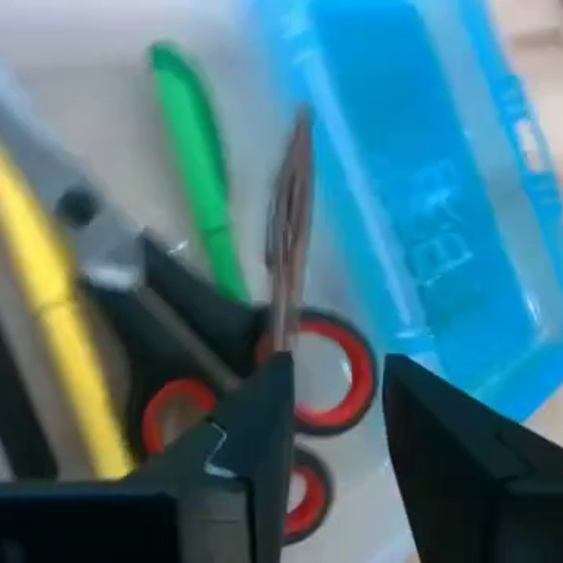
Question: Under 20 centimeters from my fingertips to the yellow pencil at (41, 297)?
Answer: Yes.

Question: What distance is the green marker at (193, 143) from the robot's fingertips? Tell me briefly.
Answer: It measures 11.2 centimeters.

